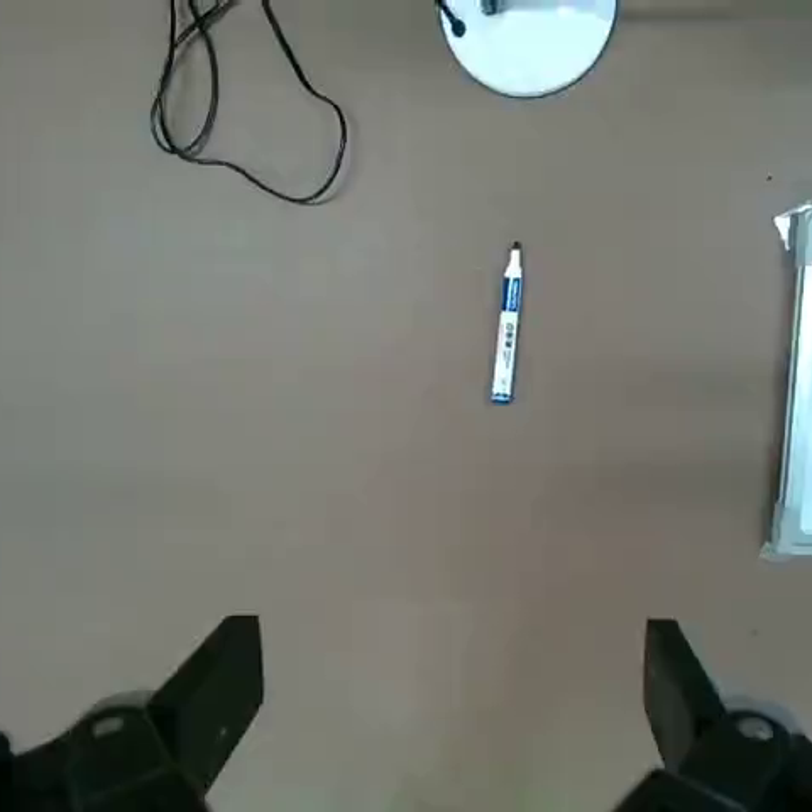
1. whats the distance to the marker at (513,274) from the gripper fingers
approx 43.0 cm
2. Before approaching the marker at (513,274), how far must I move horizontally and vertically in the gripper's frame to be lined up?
1.9 cm right, then 11.7 cm up
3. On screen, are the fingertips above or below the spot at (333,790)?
above
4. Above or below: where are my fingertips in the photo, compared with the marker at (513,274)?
below
